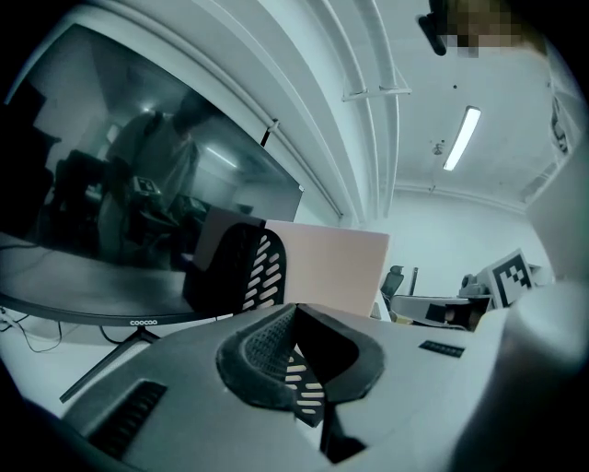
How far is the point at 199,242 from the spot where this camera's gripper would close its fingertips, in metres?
0.185

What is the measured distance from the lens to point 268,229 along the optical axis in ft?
0.896

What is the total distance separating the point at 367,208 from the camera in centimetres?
264.9

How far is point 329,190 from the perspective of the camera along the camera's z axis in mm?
1522

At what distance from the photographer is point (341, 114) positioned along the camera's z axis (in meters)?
0.887

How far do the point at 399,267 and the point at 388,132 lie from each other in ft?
7.263

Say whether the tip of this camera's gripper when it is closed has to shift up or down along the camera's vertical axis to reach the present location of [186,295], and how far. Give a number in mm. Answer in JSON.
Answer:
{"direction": "down", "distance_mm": 45}

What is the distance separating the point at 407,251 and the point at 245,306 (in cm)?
314.9

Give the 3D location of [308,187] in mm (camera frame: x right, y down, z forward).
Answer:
(122, -447, 1255)

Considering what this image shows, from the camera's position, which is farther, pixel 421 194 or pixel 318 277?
pixel 421 194

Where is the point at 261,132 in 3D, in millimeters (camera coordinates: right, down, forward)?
(-207, -630, 721)

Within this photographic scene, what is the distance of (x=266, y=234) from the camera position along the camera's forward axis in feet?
0.897

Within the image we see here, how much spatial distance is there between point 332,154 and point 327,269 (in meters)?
1.338

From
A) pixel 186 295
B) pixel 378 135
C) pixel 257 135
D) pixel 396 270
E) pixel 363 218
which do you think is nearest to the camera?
pixel 186 295

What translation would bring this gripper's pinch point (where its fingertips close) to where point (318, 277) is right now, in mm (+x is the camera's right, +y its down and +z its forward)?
(26, 8, 85)

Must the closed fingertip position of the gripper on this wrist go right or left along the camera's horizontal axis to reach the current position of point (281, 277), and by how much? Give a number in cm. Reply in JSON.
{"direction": "left", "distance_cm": 3.3}

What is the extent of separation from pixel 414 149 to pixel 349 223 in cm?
186.9

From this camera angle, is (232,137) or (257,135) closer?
(232,137)

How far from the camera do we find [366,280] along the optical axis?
0.163 meters

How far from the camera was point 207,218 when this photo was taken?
0.650 ft

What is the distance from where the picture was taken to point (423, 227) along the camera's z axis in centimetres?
224.9

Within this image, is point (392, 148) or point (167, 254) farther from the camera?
point (392, 148)

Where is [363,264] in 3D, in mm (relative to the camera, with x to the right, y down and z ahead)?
(89, 38, 170)

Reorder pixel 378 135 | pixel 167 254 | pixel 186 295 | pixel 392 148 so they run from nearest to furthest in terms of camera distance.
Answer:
pixel 167 254
pixel 186 295
pixel 392 148
pixel 378 135

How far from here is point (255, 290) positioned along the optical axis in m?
0.252

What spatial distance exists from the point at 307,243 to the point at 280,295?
9.8 cm

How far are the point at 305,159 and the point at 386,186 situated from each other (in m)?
1.094
